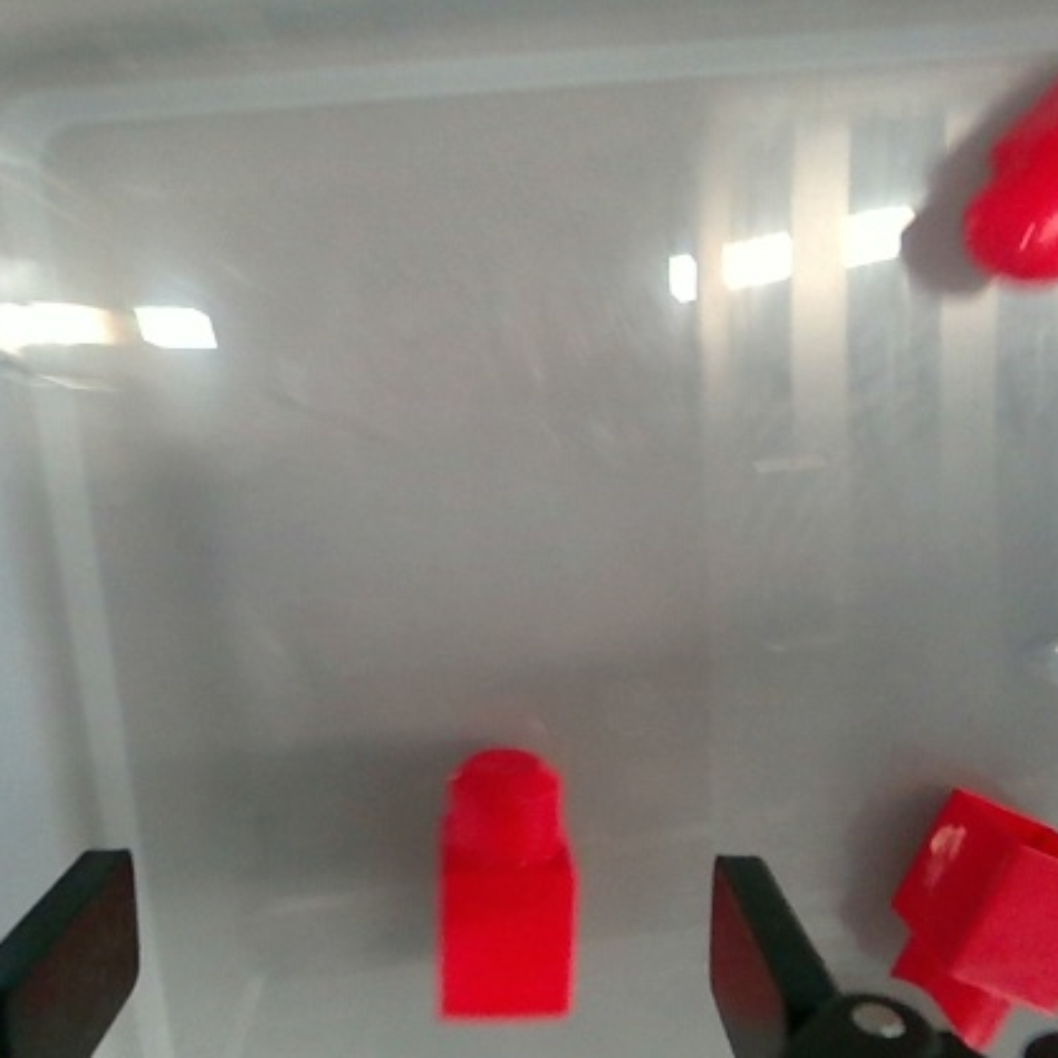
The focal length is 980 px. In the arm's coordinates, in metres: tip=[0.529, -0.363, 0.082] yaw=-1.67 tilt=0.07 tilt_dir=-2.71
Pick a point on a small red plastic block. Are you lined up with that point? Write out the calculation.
Small red plastic block: pixel (506, 885)
Spot straight below the gripper: (432, 739)
Error right in the picture ≈ 0.016 m
Error up in the picture ≈ -0.023 m
Picture right, in the arm's axes = (cos(yaw), sin(yaw)) = (cos(-1.67), sin(-1.67)) = (-0.099, -0.995)
Picture up, in the arm's axes = (-sin(yaw), cos(yaw)) = (0.995, -0.099)
Move = error right × picture right + error up × picture up = 0.016 × (-0.099, -0.995) + (-0.023) × (0.995, -0.099) = (-0.024, -0.014) m
Goal = tip + move = (0.529, -0.363) + (-0.024, -0.014) = (0.505, -0.377) m
Length of the move = √((-0.024)² + (-0.014)²) = 0.028 m
Lined up (within 0.02 m)? 0.028 ≥ 0.02, so no
